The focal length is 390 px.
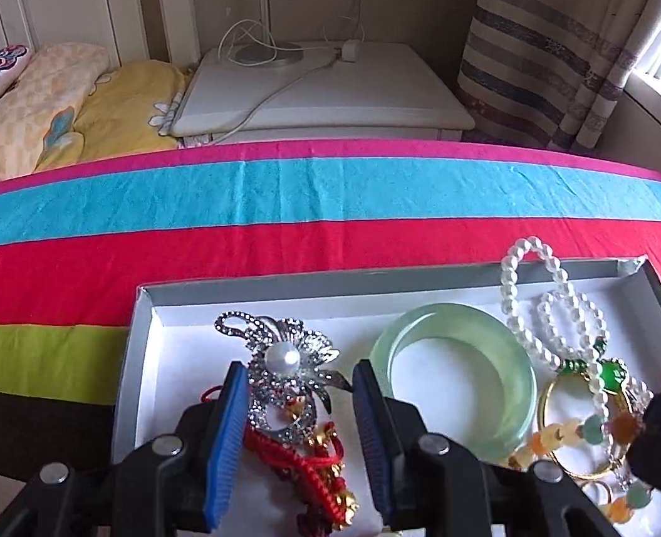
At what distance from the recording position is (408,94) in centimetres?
65.7

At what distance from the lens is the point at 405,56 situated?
798 millimetres

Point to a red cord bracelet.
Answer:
[303, 462]

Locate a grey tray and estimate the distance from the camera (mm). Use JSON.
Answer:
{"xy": [143, 343], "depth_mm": 147}

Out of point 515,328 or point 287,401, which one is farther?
point 515,328

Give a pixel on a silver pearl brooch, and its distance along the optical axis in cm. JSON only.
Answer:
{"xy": [284, 361], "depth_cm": 12.1}

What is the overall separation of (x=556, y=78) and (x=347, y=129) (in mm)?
425

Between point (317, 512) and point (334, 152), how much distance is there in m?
0.231

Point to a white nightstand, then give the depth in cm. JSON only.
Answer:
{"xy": [322, 92], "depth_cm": 64.0}

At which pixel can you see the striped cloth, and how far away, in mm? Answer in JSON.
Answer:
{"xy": [303, 236], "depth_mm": 220}

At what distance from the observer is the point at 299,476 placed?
0.116m

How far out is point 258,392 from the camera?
12.0 centimetres

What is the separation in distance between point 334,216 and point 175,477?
0.183 metres

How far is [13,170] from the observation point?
0.474m

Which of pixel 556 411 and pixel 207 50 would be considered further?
pixel 207 50

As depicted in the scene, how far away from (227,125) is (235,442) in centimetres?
57.5

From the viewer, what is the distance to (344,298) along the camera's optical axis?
0.175 metres

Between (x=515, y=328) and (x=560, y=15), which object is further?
(x=560, y=15)

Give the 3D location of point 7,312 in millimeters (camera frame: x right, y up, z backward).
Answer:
(-194, -25, -172)

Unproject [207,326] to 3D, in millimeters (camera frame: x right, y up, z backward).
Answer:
(-58, -27, -173)

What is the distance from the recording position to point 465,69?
0.674m

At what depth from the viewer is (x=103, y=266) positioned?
198 millimetres

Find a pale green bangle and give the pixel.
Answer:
(516,399)
